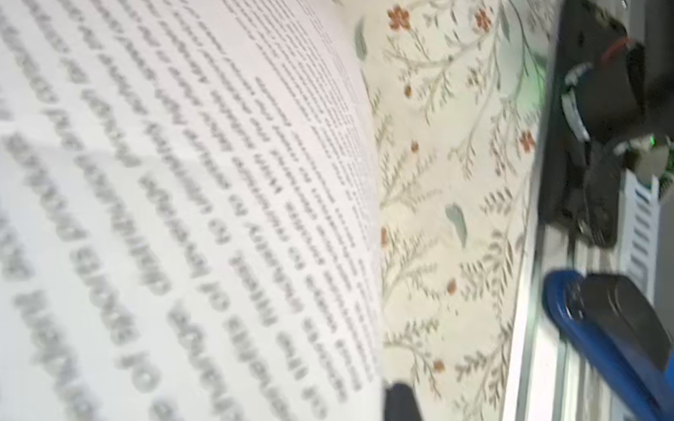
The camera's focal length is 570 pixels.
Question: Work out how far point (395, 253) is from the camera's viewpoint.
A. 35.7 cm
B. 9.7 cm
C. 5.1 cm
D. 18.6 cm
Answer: A. 35.7 cm

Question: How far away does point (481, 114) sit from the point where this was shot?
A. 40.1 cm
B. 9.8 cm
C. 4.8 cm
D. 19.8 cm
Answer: A. 40.1 cm

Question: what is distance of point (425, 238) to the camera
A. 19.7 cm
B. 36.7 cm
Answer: B. 36.7 cm

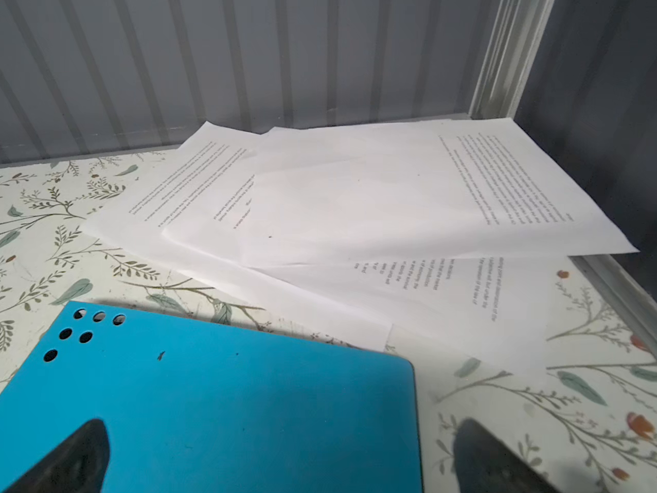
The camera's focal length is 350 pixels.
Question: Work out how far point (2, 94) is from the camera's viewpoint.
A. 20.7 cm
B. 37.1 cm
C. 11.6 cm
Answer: B. 37.1 cm

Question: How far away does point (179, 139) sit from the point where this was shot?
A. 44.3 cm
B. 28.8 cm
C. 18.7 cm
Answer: A. 44.3 cm

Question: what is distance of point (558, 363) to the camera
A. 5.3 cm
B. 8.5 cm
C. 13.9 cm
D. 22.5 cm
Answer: D. 22.5 cm

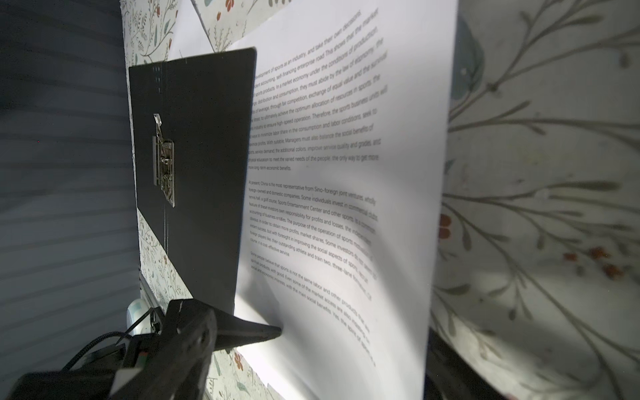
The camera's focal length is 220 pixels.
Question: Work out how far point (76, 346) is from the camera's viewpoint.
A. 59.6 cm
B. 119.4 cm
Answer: A. 59.6 cm

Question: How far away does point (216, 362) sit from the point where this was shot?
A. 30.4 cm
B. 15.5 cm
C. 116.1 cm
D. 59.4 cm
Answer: A. 30.4 cm

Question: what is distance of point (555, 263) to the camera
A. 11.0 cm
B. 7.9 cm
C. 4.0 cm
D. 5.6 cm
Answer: B. 7.9 cm

